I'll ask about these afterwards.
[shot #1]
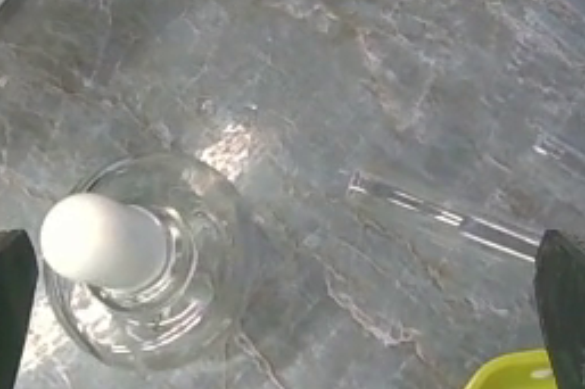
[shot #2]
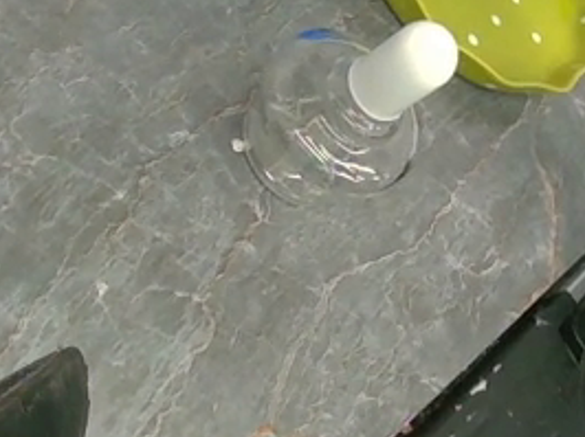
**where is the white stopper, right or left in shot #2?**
right

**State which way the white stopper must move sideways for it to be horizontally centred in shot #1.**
right

